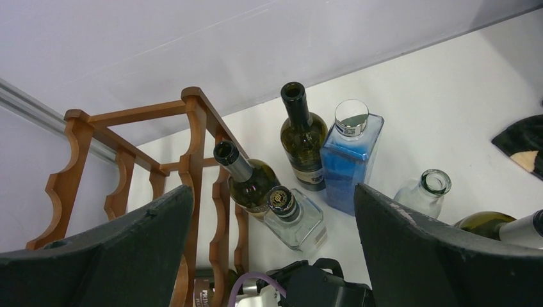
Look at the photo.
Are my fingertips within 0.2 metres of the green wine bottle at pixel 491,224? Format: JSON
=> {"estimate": false}
